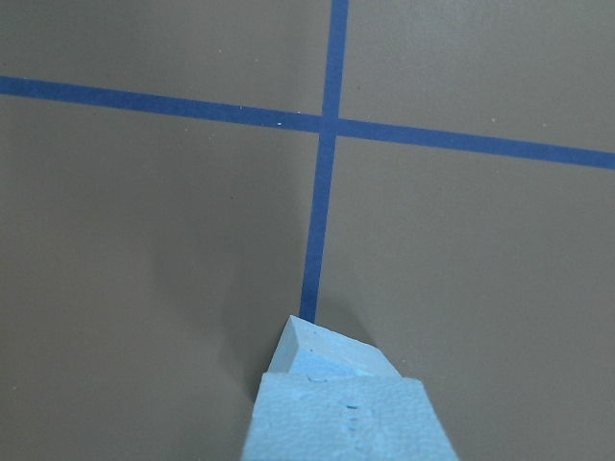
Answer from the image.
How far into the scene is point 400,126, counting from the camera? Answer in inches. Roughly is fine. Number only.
10
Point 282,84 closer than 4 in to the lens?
No
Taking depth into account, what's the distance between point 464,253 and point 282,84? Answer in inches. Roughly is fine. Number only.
6
